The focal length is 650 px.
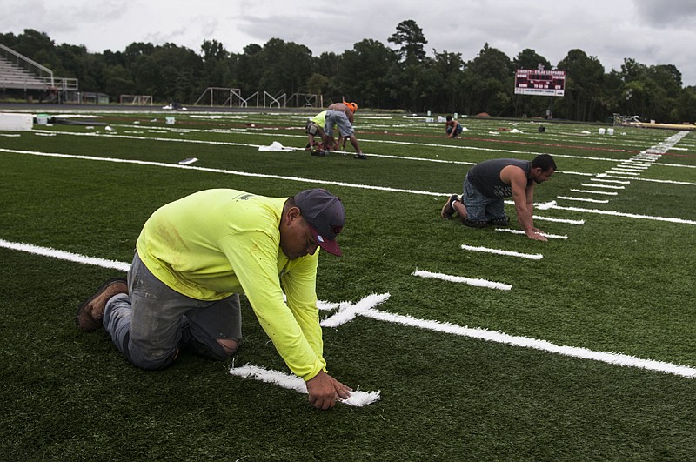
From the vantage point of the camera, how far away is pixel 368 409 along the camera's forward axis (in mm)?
2781

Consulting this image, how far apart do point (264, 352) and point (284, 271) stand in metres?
0.75

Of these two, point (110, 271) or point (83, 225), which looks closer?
point (110, 271)

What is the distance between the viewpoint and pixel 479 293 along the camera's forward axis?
4406 millimetres

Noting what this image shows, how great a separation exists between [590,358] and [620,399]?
0.46m

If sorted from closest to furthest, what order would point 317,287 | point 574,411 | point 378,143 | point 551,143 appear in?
1. point 574,411
2. point 317,287
3. point 378,143
4. point 551,143

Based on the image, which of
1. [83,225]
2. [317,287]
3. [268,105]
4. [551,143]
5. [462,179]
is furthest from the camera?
[268,105]

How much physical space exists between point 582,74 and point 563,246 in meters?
75.1

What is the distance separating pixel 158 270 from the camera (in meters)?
2.92

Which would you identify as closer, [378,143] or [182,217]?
[182,217]

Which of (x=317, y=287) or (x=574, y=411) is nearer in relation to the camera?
(x=574, y=411)

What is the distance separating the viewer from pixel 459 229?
653 cm

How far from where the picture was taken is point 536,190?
9.51 m

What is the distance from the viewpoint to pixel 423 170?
11664mm

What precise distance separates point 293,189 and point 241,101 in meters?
62.4

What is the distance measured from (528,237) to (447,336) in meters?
2.91

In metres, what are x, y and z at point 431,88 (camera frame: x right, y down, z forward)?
(10.06, -17.28, 78.81)

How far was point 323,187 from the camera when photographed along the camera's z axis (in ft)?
29.2

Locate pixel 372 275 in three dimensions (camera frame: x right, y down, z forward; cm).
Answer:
(18, 32, 473)

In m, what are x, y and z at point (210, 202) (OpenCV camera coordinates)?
(-0.57, -0.12, 2.70)

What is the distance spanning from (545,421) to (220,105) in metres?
70.8

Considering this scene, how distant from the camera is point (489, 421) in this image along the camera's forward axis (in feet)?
8.84

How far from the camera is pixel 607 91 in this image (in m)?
74.9
